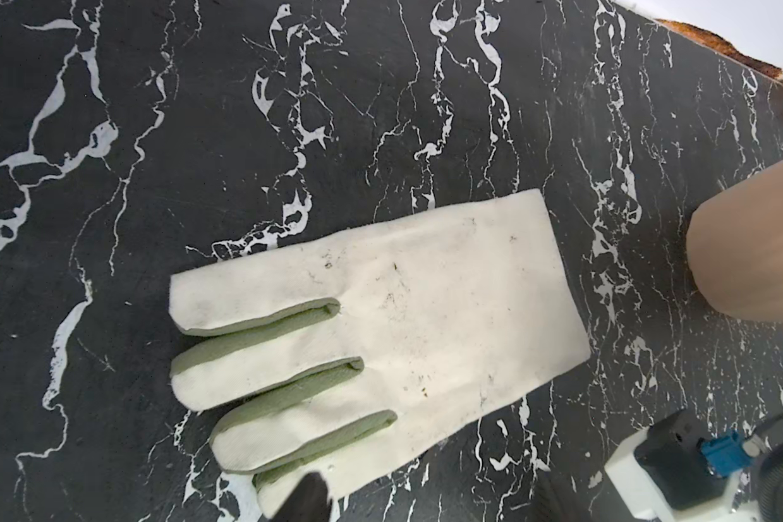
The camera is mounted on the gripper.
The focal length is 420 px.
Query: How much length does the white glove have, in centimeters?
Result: 25.5 cm.
